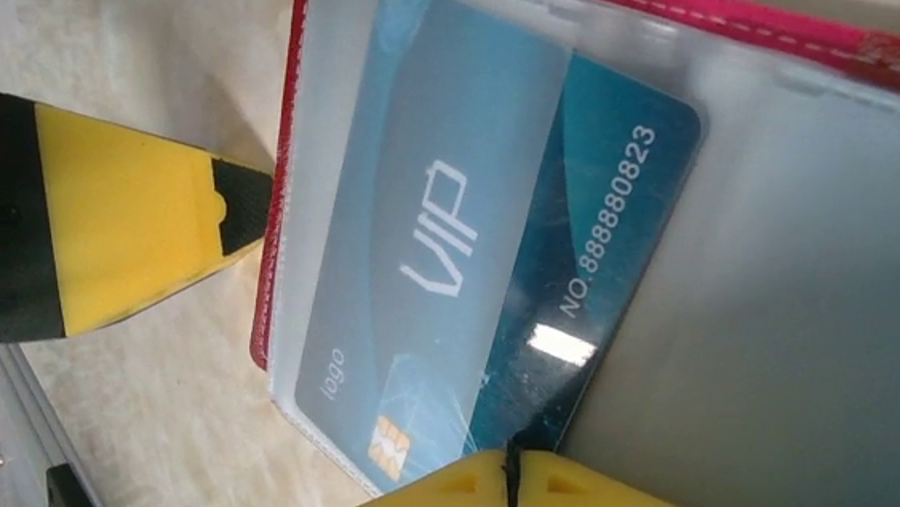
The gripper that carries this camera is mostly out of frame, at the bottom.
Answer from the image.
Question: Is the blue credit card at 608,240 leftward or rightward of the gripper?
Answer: right

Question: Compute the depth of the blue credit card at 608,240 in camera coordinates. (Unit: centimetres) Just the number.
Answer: 8.0

